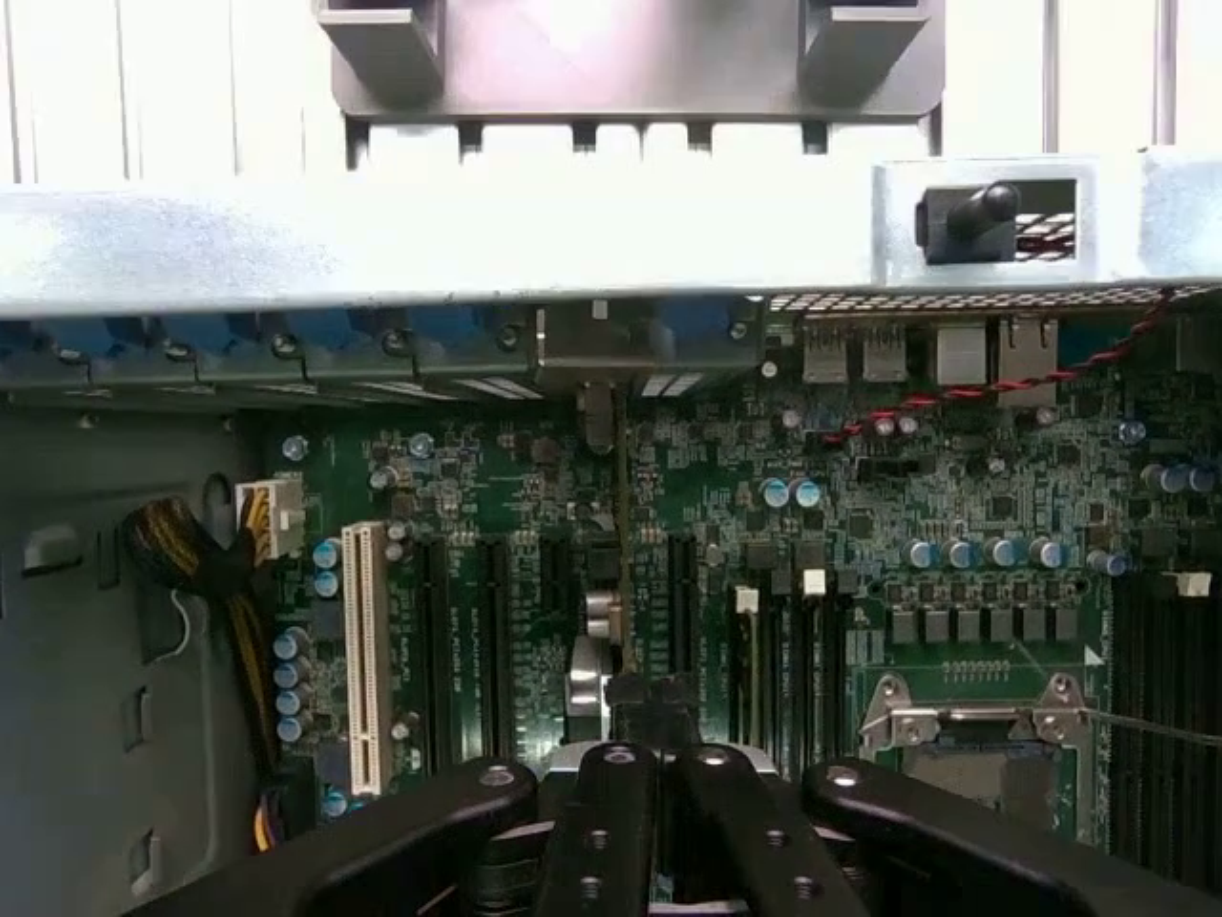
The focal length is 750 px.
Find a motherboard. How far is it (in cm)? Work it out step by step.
Location: (888, 593)
Edge pixels: (277, 571), (1112, 597)
Apparent span = √((1112 - 277)² + (597 - 571)²) = 835 px
True span ≈ 27.3 cm
Depth = focal length · true span / apparent span = 750 · 27.3 / 835 = 24.5 cm
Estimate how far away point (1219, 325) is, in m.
0.211
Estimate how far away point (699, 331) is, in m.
0.129
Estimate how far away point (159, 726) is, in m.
0.200
